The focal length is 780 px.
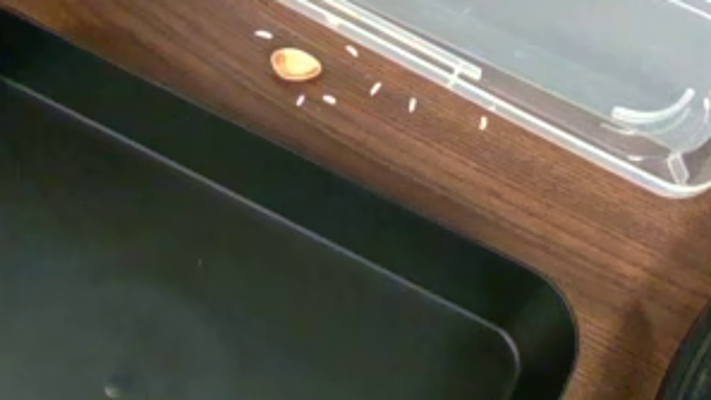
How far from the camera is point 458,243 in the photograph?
26.4 centimetres

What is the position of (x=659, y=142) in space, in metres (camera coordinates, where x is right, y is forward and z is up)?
(0.127, 0.320, 0.024)

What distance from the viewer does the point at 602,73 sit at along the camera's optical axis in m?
0.313

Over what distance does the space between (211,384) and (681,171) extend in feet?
0.672

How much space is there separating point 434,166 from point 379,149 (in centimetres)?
2.3

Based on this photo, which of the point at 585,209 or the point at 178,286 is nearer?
the point at 178,286

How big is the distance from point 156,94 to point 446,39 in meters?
0.123

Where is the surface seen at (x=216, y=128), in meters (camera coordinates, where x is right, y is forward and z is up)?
(-0.049, 0.284, 0.025)

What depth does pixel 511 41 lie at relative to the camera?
1.062 feet

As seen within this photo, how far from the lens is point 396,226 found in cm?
27.4

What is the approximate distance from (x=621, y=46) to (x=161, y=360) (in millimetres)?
204

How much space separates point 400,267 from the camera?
0.288 meters

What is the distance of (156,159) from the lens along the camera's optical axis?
0.309 metres

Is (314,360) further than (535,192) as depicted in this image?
No

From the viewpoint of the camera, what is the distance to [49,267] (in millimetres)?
290

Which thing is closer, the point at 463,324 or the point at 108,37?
the point at 463,324

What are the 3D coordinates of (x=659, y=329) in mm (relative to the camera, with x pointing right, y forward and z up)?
(118, 291, -50)

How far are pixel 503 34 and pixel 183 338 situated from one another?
0.175 m

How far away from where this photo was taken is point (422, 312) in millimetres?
288

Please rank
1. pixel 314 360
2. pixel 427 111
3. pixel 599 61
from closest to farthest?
pixel 314 360
pixel 599 61
pixel 427 111

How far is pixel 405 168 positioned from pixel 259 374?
101 mm

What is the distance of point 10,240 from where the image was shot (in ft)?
0.964

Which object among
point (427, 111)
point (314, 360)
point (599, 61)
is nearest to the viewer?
point (314, 360)
